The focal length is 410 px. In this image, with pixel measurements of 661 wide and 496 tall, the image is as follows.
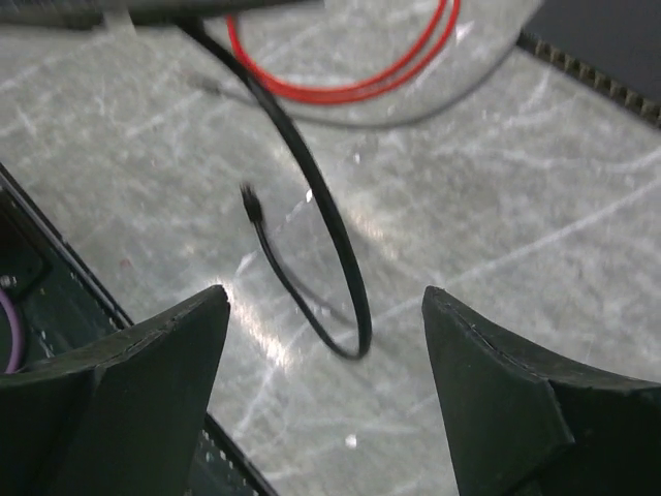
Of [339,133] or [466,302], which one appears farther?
[339,133]

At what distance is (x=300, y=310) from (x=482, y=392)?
0.277m

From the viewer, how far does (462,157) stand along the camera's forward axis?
14.28 inches

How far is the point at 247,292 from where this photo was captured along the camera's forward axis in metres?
0.368

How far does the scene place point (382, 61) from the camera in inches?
15.55

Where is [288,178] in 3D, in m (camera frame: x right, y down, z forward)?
(-0.047, -0.064, 0.385)

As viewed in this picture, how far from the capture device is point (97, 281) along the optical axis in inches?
15.54

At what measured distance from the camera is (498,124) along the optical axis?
364mm

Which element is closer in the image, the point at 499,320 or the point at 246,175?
the point at 499,320

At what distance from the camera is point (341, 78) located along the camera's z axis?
398 mm

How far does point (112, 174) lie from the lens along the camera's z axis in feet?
1.370

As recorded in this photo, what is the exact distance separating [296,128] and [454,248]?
0.187 m

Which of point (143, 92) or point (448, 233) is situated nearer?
point (448, 233)

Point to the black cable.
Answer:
(316,192)

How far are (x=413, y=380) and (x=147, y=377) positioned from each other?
0.901 ft

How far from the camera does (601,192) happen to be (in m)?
0.338

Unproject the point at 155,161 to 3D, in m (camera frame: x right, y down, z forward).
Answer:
(-0.186, -0.086, 0.412)

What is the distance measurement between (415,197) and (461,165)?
1.95 inches
